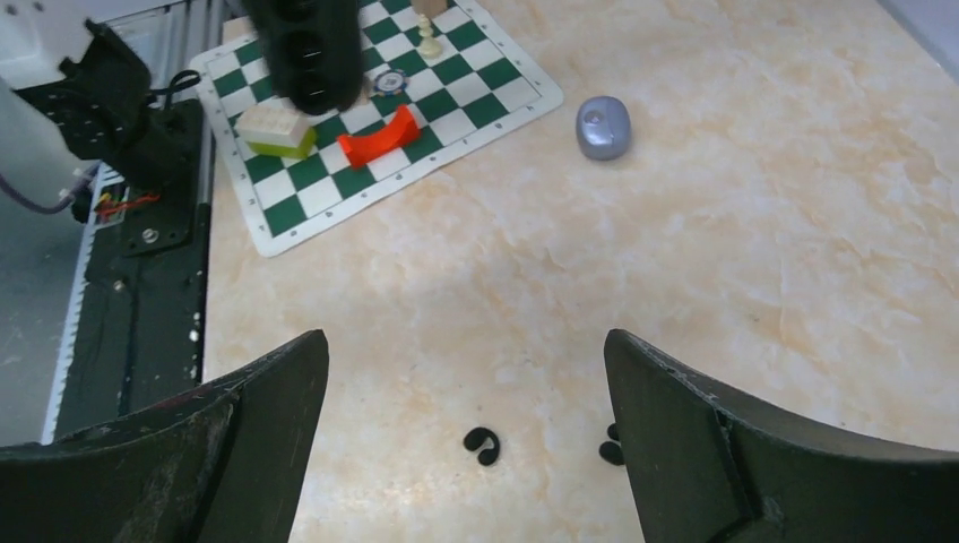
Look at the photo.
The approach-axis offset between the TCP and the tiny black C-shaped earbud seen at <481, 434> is 0.057m.
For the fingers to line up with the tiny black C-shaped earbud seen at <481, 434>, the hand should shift 0.005m right.
